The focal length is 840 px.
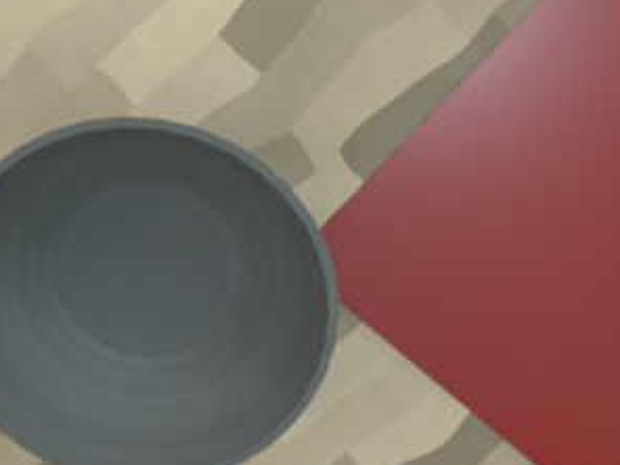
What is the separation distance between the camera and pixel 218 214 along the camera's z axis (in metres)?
0.281

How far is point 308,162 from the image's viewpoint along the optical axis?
28.3 cm

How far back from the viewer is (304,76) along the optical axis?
0.897 ft

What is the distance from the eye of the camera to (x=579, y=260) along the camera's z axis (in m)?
0.301

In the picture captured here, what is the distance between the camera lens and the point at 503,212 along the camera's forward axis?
293 mm

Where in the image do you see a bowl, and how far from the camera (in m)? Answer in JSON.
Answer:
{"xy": [137, 300], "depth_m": 0.289}

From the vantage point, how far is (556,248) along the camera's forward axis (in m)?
0.299

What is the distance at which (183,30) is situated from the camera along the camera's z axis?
265 mm

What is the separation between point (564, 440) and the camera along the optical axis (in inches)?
12.80
